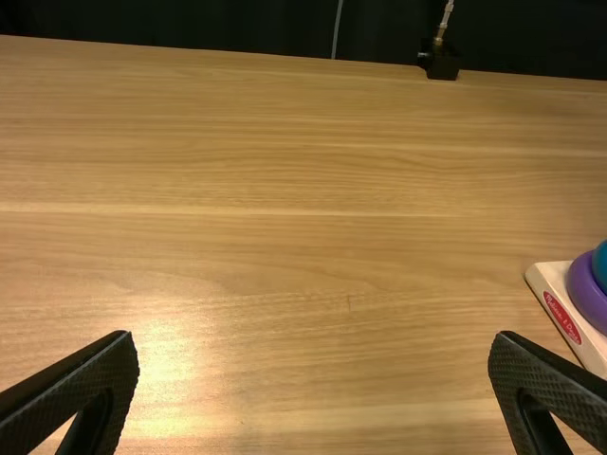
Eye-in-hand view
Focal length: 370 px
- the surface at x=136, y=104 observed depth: 0.41 m.
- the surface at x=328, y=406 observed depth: 0.20 m.
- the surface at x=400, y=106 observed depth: 0.47 m.
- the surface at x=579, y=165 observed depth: 0.42 m.
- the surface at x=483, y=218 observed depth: 0.33 m.
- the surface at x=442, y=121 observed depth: 0.46 m.
